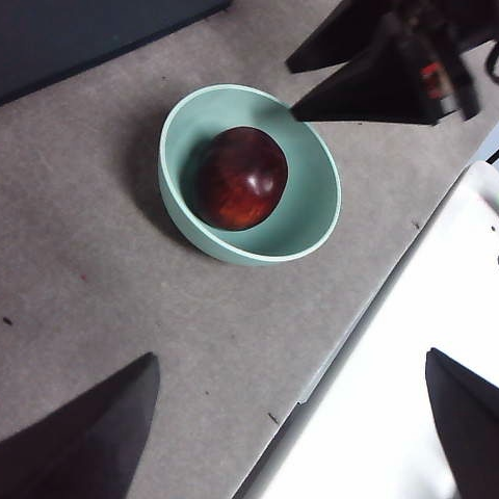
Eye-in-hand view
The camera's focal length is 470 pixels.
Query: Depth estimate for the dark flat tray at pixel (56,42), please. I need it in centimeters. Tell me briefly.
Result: Its depth is about 30.8 cm.
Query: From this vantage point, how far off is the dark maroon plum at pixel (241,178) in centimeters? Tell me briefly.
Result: Looks like 28.1 cm.
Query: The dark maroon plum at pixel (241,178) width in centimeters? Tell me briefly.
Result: 5.3 cm wide.
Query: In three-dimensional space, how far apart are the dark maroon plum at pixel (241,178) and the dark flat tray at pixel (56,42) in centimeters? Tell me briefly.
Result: Estimated: 15.6 cm.
